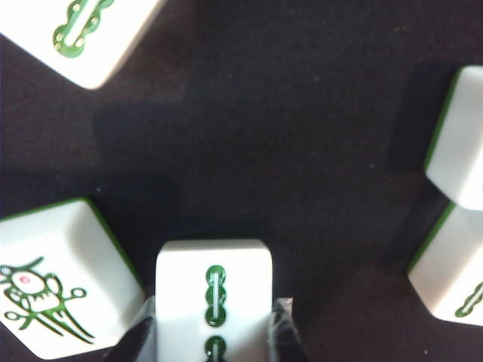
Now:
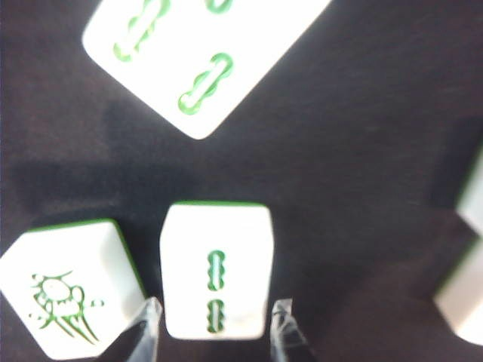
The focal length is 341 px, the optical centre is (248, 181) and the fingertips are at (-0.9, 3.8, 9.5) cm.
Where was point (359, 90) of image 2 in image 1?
[299, 32]
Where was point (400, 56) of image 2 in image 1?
out of view
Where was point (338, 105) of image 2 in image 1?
[277, 53]
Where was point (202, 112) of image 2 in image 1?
[88, 53]
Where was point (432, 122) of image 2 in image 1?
[389, 70]
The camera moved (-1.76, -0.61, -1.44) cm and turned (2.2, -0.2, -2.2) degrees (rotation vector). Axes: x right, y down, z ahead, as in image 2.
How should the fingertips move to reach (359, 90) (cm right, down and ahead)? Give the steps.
Same point in image 1: (299, 32)
Lens distortion: small
With the camera's turn undone = (299, 32) rotated by (-2.2, 0.2, 2.2) degrees = (305, 49)
Shift in x = 305 − 359 = -54 px
Pixels from centre = 305 − 248 = 57 px
Depth = (focal length × move right − pixels from centre × move ahead) / shift = (341 × (-1.76) − 57 × (-1.44)) / (-54) = (-600.16 − (-82.08)) / (-54) = -518.08 / (-54) = 9.6 cm
Right of the camera = (x − centre x) × depth / focal length = (359 − 248) × 9.6 / 341 = 3.1 cm
Down from the camera = (y − centre y) × depth / focal length = (90 − 181) × 9.6 / 341 = -2.6 cm
From the fingertips = (right, down, depth) − fingertips = (3.1, -2.6, 9.6) − (-0.9, 3.8, 9.5) = (4.0, -6.4, 0.1) cm
Is that point where the fingertips would close? no
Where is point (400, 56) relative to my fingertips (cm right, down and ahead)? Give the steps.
Same point in image 1: out of view, so can't triangulate
Depth ≈ 9.3 cm
Right of the camera = (x − centre x) × depth / focal length = (400 − 248) × 9.3 / 341 = 4.1 cm
Down from the camera = (y − centre y) × depth / focal length = (56 − 181) × 9.3 / 341 = -3.4 cm
From the fingertips = (right, down, depth) − fingertips = (4.1, -3.4, 9.3) − (-0.9, 3.8, 9.5) = (5.0, -7.2, -0.2) cm
Is that point where the fingertips would close? no
